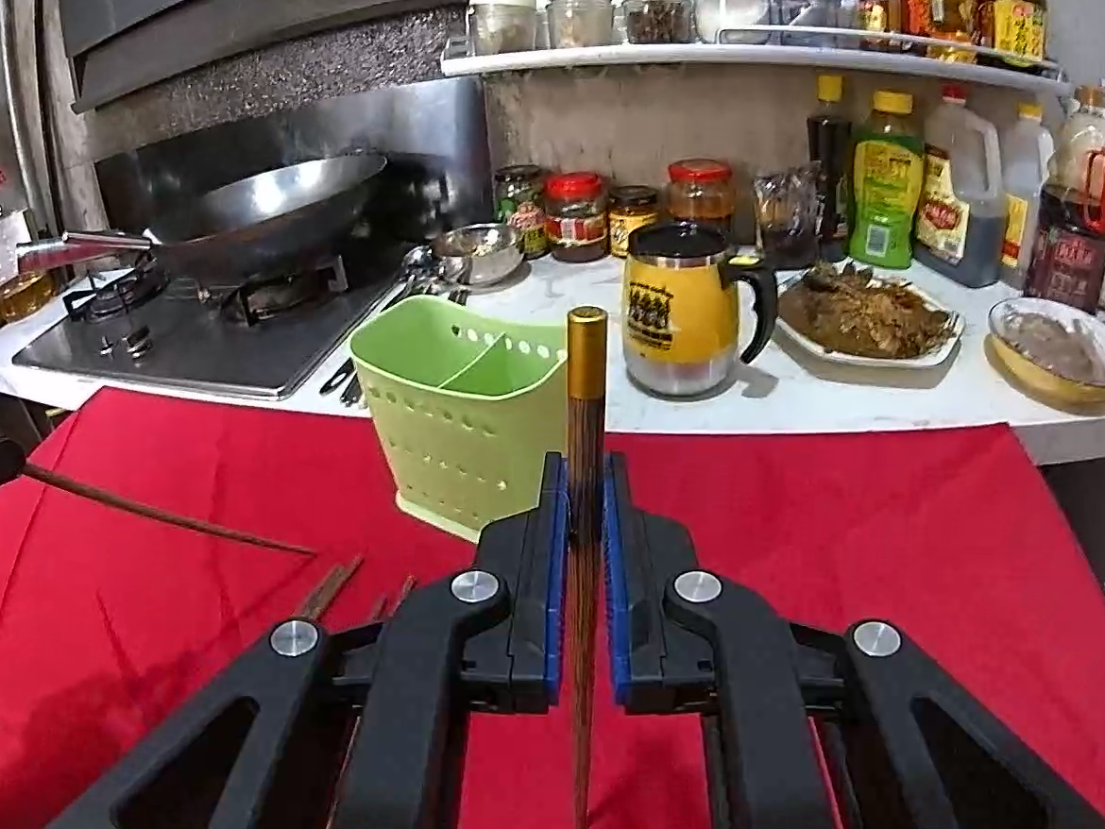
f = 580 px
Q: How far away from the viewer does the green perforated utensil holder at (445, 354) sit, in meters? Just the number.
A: 0.402
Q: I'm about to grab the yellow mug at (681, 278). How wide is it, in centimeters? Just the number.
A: 12.6
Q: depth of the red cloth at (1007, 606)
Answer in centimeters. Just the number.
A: 25.8
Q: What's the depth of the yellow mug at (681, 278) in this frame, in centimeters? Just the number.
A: 44.4
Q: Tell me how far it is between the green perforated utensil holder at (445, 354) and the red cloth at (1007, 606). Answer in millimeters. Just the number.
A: 416
